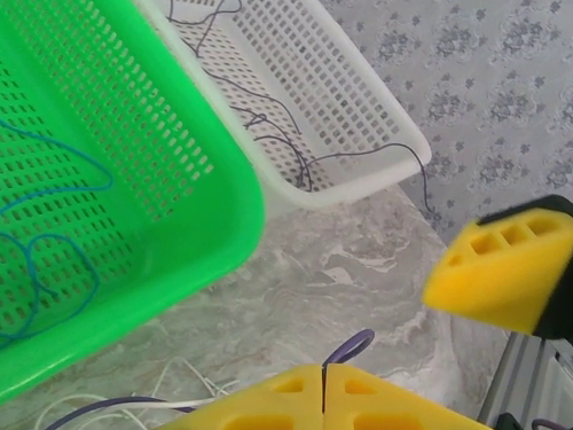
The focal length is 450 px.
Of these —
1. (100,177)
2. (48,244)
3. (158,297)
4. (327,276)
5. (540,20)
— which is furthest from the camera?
(540,20)

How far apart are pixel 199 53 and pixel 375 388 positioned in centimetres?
48.9

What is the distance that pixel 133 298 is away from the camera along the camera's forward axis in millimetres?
202

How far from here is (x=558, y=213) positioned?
172 mm

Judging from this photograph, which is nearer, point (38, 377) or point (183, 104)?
point (38, 377)

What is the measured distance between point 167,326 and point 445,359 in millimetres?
302

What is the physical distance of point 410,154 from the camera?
0.470 metres

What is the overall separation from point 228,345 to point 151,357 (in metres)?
0.057

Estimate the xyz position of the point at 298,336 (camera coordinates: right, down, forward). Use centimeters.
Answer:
(1.0, 10.0, 36.9)

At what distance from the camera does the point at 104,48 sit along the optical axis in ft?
1.053

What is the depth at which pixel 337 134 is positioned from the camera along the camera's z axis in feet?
1.720

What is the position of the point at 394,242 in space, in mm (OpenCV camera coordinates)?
(130, 33, 533)

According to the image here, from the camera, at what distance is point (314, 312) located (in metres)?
0.394

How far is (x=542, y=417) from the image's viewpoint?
503mm

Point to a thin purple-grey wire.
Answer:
[347,348]

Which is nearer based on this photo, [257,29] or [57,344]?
[57,344]

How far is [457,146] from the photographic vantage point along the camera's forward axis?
0.630 metres

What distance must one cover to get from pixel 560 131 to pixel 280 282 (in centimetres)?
42.2
